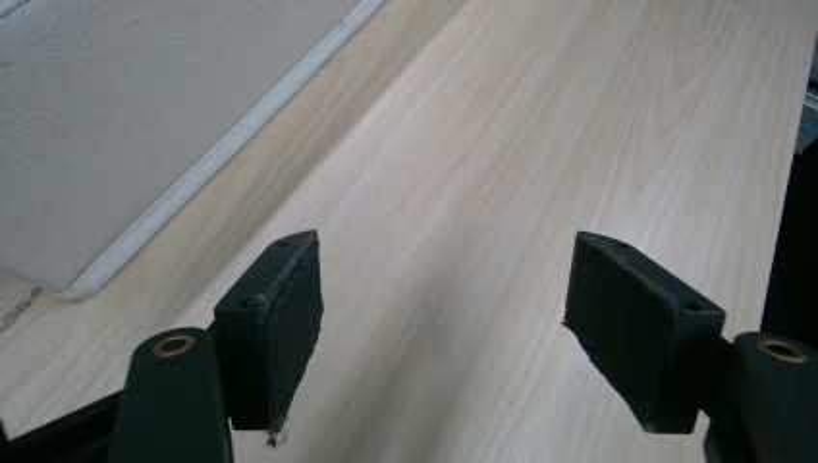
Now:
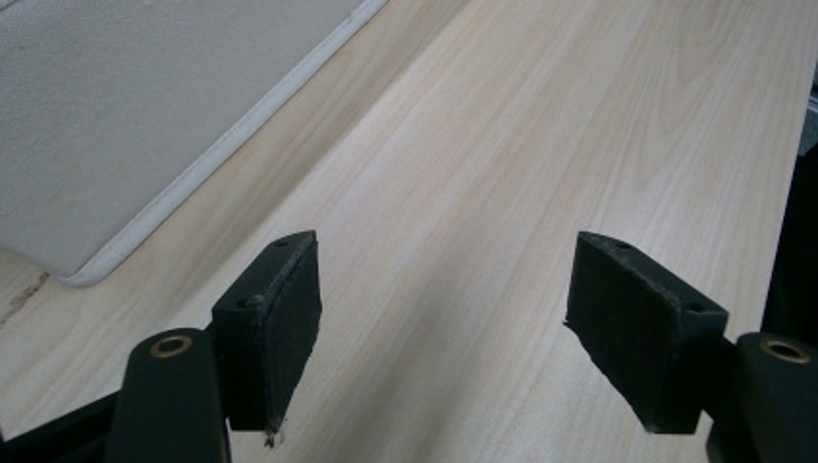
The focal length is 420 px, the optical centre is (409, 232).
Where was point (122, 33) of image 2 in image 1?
[109, 47]
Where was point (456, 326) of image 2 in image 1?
[453, 335]
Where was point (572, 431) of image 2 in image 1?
[571, 438]
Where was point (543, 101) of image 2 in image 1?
[537, 104]
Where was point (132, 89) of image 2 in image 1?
[120, 102]
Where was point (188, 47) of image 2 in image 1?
[177, 58]
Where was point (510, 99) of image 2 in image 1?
[504, 103]
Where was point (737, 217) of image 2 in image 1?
[735, 218]
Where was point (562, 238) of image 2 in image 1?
[559, 242]
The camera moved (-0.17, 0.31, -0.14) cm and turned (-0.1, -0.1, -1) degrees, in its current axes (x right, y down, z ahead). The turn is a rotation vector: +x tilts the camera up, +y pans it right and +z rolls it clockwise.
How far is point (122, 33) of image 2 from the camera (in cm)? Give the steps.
Same point in image 1: (109, 47)
Lens distortion: small
Corrected for the turn = (109, 47) rotated by (0.1, 0.1, 1) degrees = (113, 41)
Disparity in x = 113 - 122 = -9 px, too small to triangulate
Estimated depth ≈ 12.2 cm
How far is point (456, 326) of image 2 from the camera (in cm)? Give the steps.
Same point in image 1: (453, 335)
Lens distortion: small
Corrected for the turn = (453, 335) rotated by (0.1, 0.1, 1) degrees = (452, 335)
Disparity in y = 335 - 326 = 9 px, too small to triangulate
Estimated depth ≈ 17.3 cm
